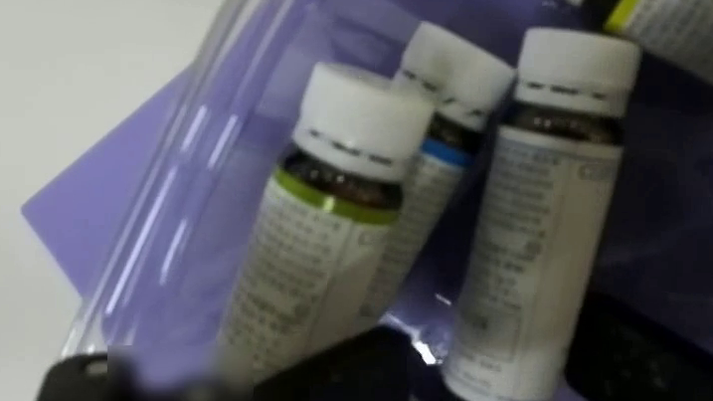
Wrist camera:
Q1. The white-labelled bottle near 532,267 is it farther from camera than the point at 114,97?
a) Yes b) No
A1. b

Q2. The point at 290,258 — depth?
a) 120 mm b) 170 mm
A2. a

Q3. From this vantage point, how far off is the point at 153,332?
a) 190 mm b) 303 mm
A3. a

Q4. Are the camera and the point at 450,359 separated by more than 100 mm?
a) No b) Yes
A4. b

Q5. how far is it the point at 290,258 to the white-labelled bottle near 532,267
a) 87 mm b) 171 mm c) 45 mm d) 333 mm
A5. c

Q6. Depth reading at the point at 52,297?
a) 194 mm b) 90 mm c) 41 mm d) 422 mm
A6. a

